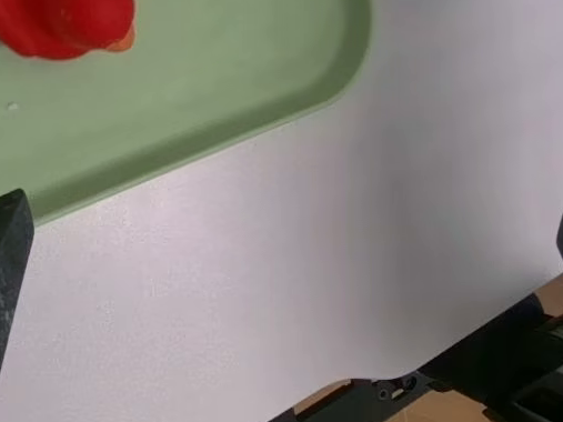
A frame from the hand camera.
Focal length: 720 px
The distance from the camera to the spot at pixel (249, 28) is 28 cm.
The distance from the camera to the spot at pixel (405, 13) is 33 cm.
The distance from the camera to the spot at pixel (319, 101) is 30 cm.
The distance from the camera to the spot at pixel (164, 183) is 28 cm.
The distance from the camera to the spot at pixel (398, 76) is 34 cm.
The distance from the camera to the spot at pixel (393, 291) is 37 cm.
